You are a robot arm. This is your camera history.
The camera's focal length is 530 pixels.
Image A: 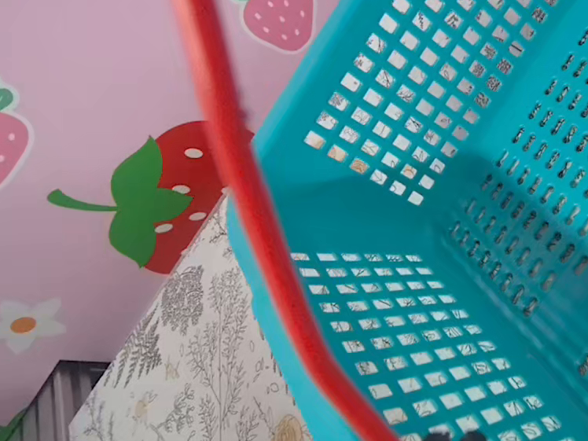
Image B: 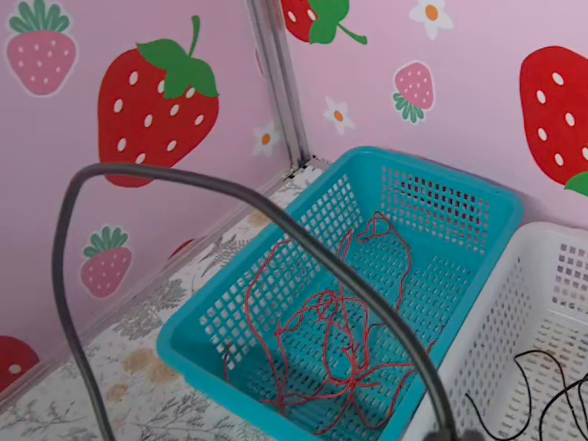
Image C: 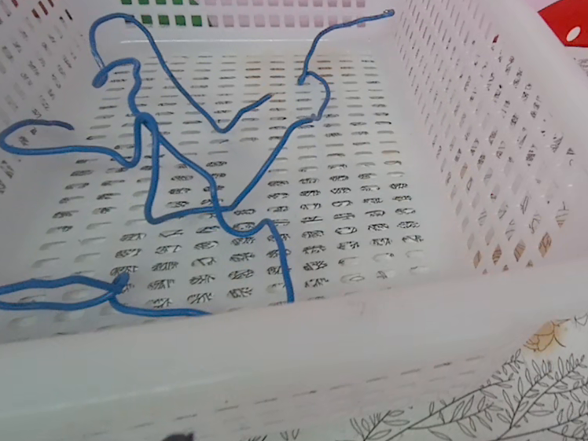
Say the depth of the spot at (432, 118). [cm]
It's 28.7cm away.
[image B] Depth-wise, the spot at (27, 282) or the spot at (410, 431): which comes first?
The spot at (410, 431), by the look of it.
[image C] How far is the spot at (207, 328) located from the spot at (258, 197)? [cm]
~17.8cm
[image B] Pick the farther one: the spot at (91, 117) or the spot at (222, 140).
I'd go with the spot at (222, 140).
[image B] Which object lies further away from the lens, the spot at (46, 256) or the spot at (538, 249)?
The spot at (46, 256).
